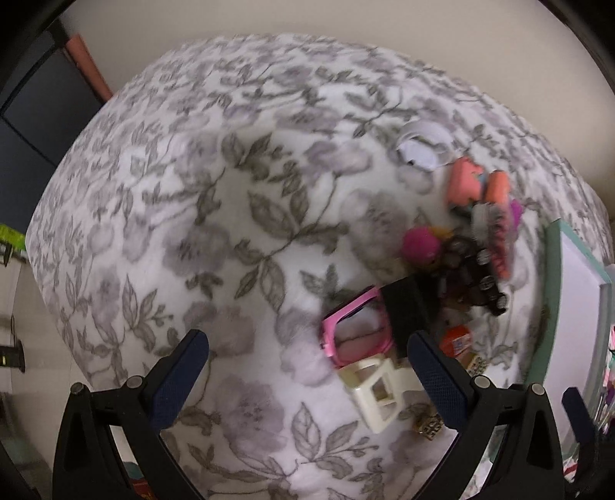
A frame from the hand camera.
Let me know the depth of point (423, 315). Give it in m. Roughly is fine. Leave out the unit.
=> 0.14
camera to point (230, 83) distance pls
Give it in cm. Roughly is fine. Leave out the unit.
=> 26
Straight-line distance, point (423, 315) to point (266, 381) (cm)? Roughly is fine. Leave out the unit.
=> 12
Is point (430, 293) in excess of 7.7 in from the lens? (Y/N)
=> N
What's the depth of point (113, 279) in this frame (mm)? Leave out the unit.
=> 185
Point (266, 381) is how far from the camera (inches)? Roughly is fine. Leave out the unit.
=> 6
